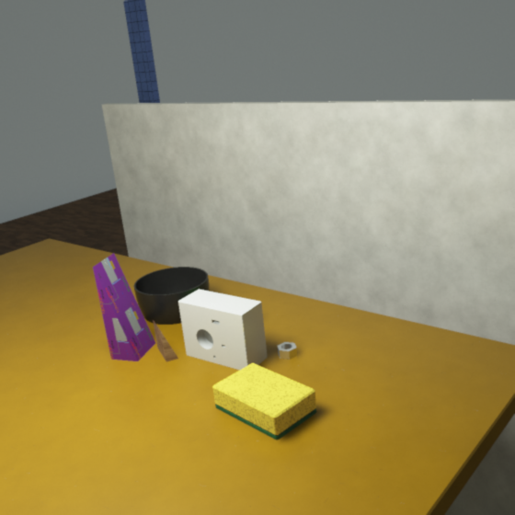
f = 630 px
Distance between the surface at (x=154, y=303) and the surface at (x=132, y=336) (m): 0.10
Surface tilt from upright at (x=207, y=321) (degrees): 0
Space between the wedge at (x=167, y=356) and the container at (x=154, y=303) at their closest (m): 0.07
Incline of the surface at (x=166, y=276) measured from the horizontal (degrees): 88
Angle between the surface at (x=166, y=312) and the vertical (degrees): 8
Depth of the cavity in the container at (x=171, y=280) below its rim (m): 0.06
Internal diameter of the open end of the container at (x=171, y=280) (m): 0.12
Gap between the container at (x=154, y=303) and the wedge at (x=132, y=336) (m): 0.05
